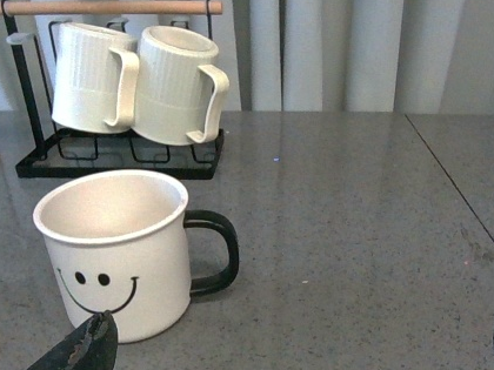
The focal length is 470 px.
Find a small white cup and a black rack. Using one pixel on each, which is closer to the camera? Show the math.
Small white cup: at (97, 60), depth ≈ 45.4 cm
Black rack: at (71, 154), depth ≈ 58.6 cm
Depths: 45.4 < 58.6
Answer: small white cup
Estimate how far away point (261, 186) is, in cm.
51.4
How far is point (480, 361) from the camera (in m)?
0.293
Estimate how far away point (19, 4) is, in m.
0.502
